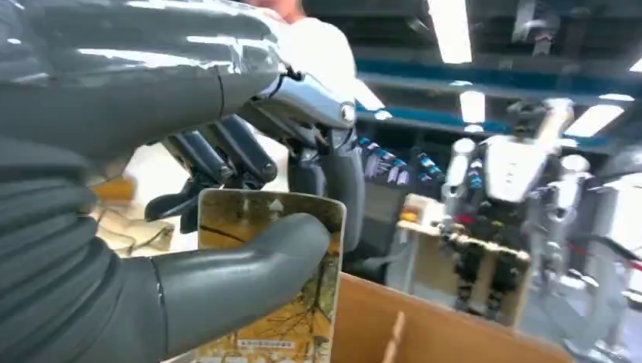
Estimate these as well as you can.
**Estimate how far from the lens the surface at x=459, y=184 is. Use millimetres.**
2015 millimetres

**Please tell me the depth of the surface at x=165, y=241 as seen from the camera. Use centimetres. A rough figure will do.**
62 centimetres

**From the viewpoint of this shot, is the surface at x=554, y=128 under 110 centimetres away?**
No

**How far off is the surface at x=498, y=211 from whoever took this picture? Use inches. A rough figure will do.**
78 inches

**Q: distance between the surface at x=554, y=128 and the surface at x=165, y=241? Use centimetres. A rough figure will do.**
202 centimetres

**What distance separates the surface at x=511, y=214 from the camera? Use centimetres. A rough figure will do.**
194 centimetres

